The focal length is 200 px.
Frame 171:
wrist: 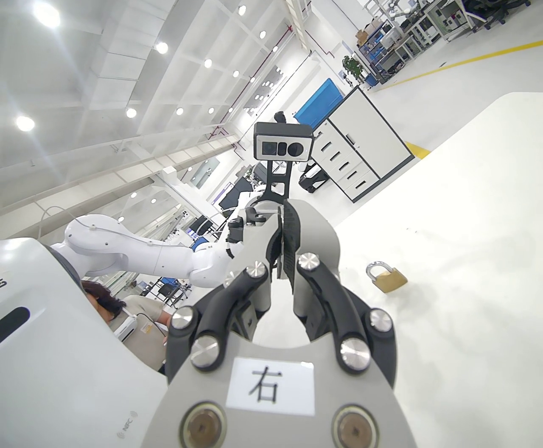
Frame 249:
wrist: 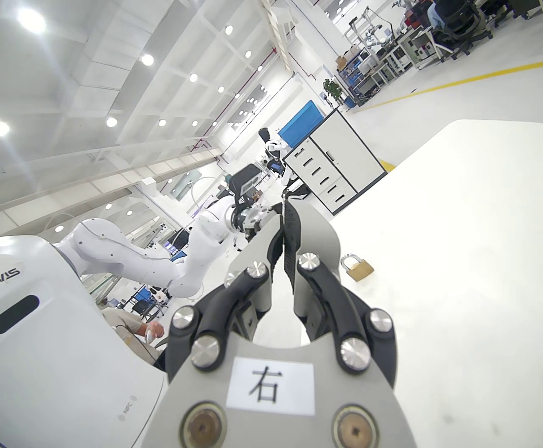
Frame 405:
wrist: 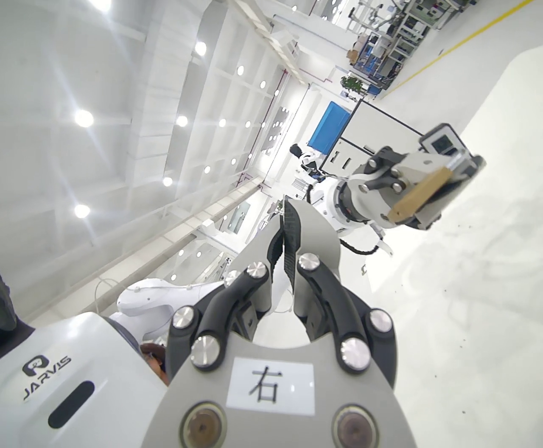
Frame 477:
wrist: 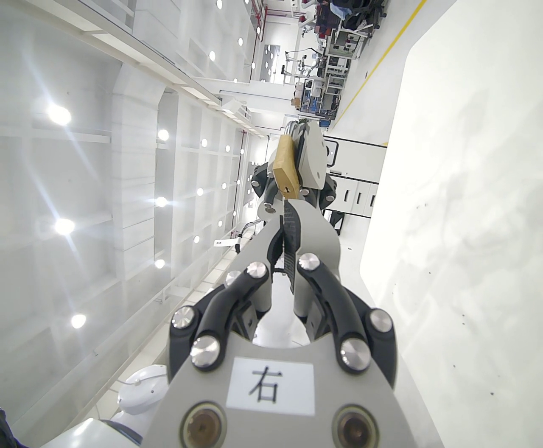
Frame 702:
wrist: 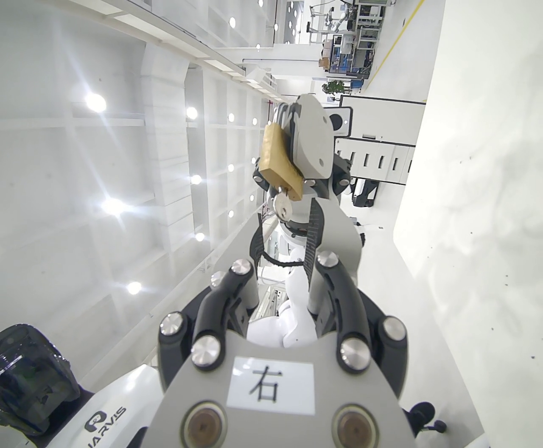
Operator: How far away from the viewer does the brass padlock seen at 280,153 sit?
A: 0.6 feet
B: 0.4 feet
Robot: B
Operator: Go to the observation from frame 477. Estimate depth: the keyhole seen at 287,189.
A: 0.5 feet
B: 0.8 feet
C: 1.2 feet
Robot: A
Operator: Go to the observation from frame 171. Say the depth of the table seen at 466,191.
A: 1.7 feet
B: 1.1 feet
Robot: B
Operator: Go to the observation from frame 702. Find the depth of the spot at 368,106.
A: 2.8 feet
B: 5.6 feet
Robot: B
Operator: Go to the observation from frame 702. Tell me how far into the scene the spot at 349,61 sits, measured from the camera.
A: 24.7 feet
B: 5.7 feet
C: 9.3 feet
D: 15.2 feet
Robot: D
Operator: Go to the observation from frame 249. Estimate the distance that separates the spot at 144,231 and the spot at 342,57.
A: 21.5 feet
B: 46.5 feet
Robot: A
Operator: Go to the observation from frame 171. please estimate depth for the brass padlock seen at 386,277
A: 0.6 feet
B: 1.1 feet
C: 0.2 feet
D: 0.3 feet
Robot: B
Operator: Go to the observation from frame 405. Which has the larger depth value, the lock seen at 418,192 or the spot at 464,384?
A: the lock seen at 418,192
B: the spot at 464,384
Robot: B
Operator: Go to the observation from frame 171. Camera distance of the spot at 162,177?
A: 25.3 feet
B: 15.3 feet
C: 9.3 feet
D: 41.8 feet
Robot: B
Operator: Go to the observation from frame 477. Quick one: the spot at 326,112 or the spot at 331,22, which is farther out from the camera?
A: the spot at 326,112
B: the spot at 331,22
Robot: A
